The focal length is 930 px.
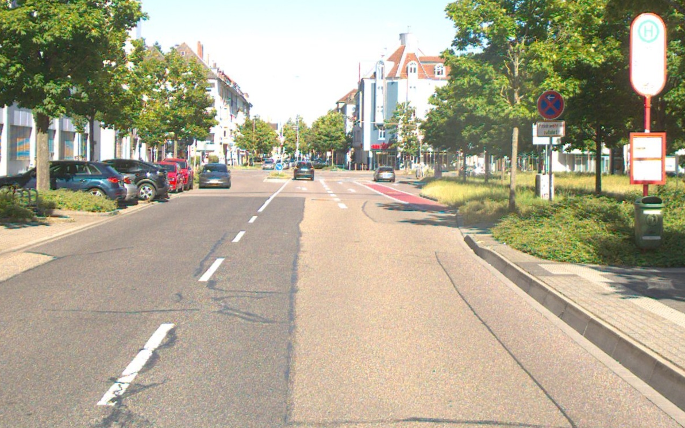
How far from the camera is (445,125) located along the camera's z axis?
67.6 meters

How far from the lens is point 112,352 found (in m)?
7.45

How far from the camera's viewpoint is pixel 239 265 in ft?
44.1

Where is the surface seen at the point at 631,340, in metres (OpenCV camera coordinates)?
(2.42, 1.01, 7.81)

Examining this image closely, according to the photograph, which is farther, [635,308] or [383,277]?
[383,277]

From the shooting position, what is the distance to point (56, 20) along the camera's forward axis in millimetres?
24093

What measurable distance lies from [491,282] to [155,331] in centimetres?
572

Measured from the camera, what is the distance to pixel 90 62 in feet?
85.4

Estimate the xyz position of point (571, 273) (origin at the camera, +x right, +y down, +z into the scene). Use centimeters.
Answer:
(302, 75, 1228)

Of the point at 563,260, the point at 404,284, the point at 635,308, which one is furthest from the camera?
the point at 563,260

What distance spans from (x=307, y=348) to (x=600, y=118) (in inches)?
1172

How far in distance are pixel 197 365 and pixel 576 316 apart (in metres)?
4.43

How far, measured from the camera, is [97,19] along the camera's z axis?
24196 millimetres

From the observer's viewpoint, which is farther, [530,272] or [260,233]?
[260,233]

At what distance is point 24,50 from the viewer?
89.3 ft

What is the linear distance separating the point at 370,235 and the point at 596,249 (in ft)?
21.5

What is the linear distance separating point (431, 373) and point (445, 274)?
21.4ft

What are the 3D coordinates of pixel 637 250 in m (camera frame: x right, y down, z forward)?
(4.41, 0.52, 13.87)

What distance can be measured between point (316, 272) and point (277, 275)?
70cm

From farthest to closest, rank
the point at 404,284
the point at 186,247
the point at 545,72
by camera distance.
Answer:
the point at 545,72 > the point at 186,247 > the point at 404,284

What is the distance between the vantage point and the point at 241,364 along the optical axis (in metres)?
7.15

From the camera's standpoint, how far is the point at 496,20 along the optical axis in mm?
26773

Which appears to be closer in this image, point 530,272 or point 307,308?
point 307,308
